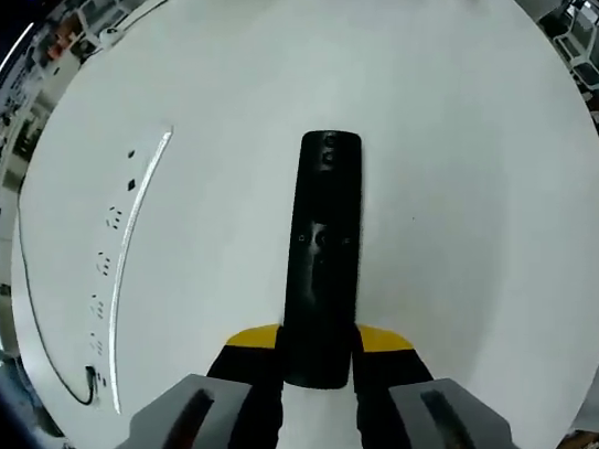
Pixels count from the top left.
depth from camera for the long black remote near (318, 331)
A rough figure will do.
The depth is 10 cm.
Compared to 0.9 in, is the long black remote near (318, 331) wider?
yes
